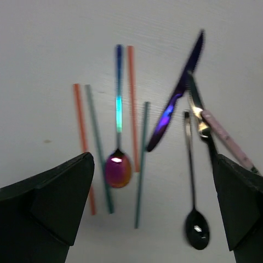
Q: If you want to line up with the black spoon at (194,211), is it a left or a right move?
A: right
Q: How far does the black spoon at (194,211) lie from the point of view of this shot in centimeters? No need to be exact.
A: 33 centimeters
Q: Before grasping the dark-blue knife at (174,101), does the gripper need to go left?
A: no
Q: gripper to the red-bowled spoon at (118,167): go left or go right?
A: left
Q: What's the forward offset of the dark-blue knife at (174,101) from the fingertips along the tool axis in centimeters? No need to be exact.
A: 17 centimeters
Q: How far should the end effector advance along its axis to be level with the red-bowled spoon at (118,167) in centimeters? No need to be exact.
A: 7 centimeters
